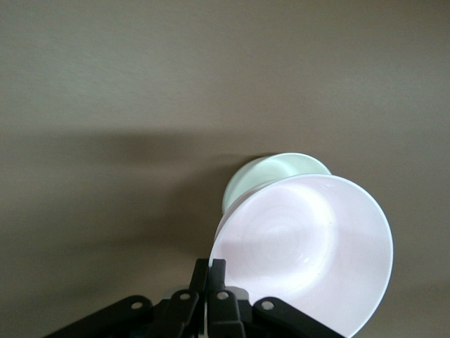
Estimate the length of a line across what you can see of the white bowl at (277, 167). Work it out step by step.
True span ≈ 10.4 cm
Edges: (225, 191), (314, 158)
Span in pixels = √((314 - 225)² + (191 - 158)²) = 95 px
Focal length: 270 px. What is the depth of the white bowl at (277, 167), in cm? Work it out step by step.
Depth = focal length · true span / span in pixels = 270 · 10.4 / 95 = 29.6 cm
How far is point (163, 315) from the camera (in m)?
0.100
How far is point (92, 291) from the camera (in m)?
0.259
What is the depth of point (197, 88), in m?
0.246
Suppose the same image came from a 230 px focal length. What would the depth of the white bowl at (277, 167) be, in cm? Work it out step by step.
Depth = focal length · true span / span in pixels = 230 · 10.4 / 95 = 25.2 cm
